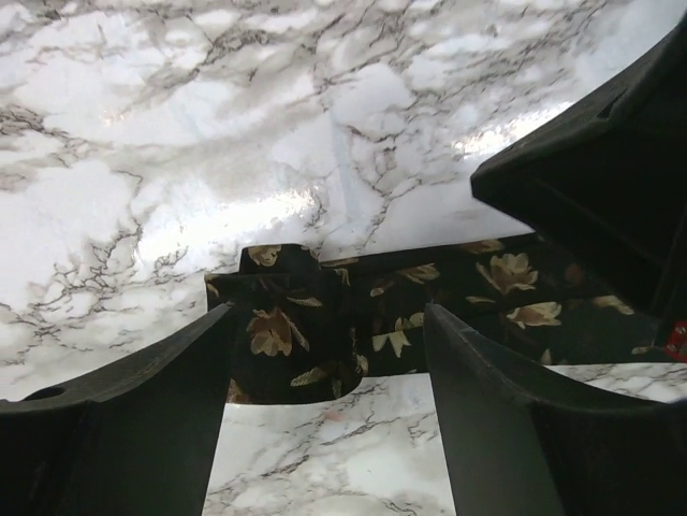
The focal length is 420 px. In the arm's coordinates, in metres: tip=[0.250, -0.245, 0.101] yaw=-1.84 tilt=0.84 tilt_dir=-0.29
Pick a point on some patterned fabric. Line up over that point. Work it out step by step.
Patterned fabric: at (327, 325)
Where the gripper would land: (329, 306)
Gap right in the image ≈ -0.001 m
Gap up in the image ≈ -0.008 m
Image right, in the arm's axes = (cos(yaw), sin(yaw)) = (cos(-1.84), sin(-1.84)) = (-0.266, -0.964)
Image up, in the arm's axes = (-sin(yaw), cos(yaw)) = (0.964, -0.266)
Move = gap right × image right + gap up × image up = -0.001 × (-0.266, -0.964) + (-0.008) × (0.964, -0.266) = (-0.007, 0.003) m
New position = tip + move = (0.250, -0.245) + (-0.007, 0.003) = (0.243, -0.242) m
Distance to move = √((-0.007)² + 0.003²) = 0.008 m
Lined up before the move (within 0.02 m)? 0.008 < 0.02, so yes
